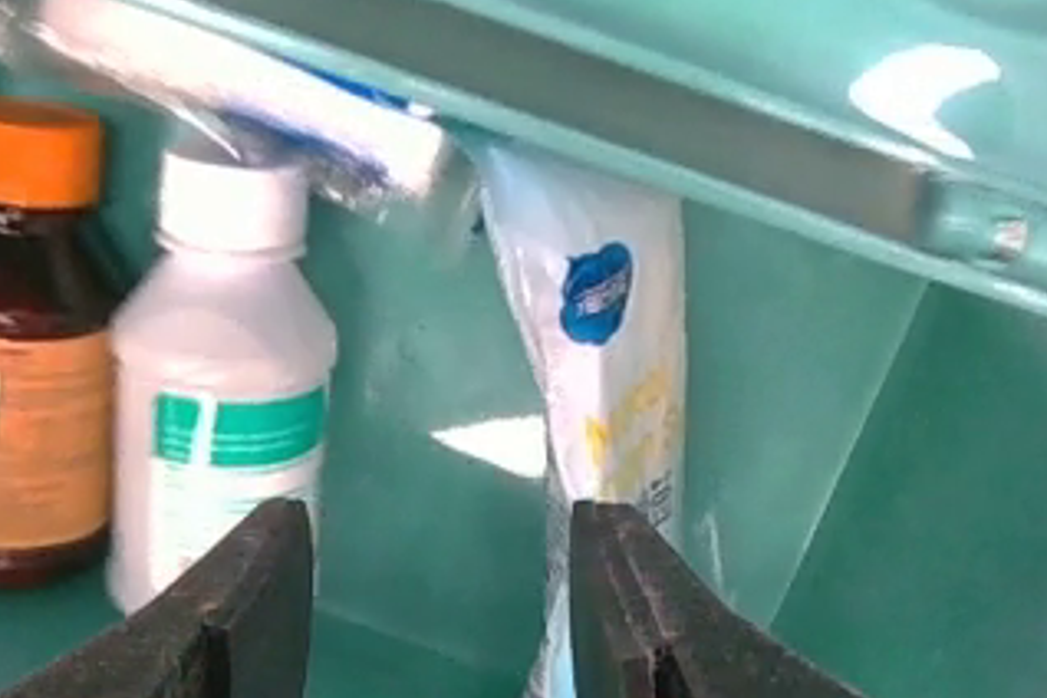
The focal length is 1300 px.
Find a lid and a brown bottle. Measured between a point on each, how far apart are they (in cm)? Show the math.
Lid: at (14, 153), depth ≈ 25.4 cm
Brown bottle: at (8, 376), depth ≈ 26.0 cm
Gap across the image ≈ 4.4 cm
Depth gap = 26.0 − 25.4 = 0.6 cm
Total distance = √(gap across the image² + depth gap²) = √(4.4² + 0.6²) = 4.4 cm
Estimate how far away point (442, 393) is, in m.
0.297
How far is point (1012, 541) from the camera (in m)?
0.197
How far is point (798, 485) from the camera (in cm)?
29.3
